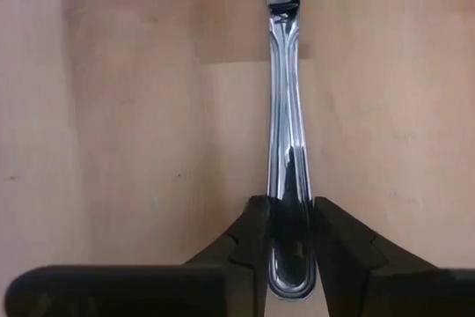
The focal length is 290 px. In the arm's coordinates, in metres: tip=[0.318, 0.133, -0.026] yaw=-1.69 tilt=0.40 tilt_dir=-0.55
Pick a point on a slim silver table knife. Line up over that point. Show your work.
Slim silver table knife: at (291, 258)
Where the gripper would land: (296, 208)
Error right in the picture ~ -0.006 m
Error up in the picture ~ -0.013 m
Picture right, in the arm's axes = (cos(yaw), sin(yaw)) = (cos(-1.69), sin(-1.69)) = (-0.119, -0.993)
Picture up, in the arm's axes = (-sin(yaw), cos(yaw)) = (0.993, -0.119)
Move = error right * picture right + error up * picture up = -0.006 * (-0.119, -0.993) + (-0.013) * (0.993, -0.119) = (-0.012, 0.008) m
Target = tip + move = (0.318, 0.133) + (-0.012, 0.008) = (0.306, 0.141) m
Length of the move = sqrt((-0.012)**2 + 0.008**2) = 0.014 m
Already lined up (within 0.02 m)? 0.014 < 0.02, so yes
